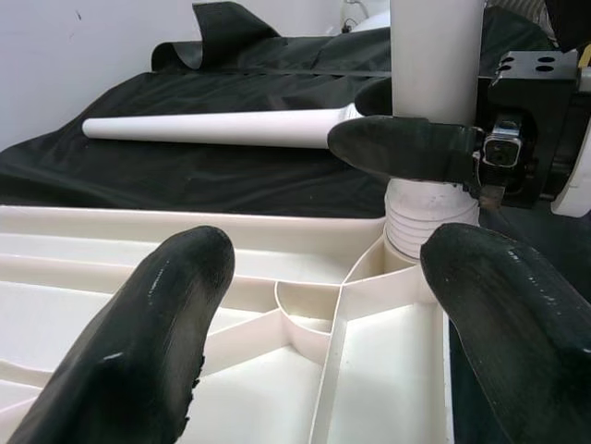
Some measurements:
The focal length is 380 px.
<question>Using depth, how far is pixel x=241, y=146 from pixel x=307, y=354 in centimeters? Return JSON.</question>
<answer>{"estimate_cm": 25.5}</answer>
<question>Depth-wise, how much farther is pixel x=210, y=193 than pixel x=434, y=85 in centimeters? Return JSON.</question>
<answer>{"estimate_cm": 18.0}</answer>
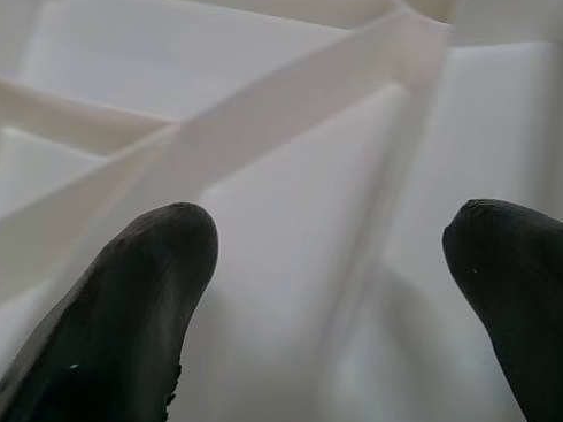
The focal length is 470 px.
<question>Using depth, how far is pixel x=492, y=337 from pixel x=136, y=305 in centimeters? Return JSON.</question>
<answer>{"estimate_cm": 6.3}</answer>
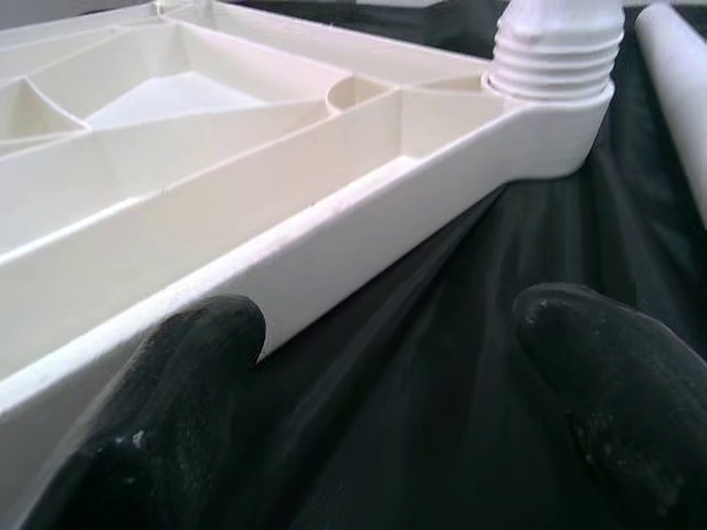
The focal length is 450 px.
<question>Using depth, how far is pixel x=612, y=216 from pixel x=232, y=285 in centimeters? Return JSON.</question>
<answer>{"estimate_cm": 13.5}</answer>
